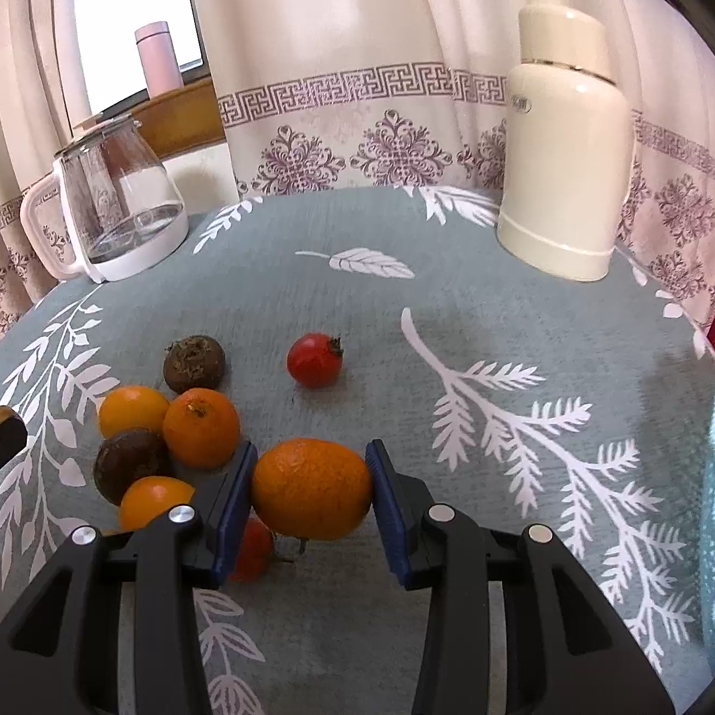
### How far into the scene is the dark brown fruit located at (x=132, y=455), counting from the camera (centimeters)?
13.3 cm

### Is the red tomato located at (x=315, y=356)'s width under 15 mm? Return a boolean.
false

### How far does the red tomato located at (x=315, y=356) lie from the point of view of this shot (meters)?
0.175 m

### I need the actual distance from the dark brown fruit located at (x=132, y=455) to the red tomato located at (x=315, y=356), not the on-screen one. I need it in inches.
4.0 in

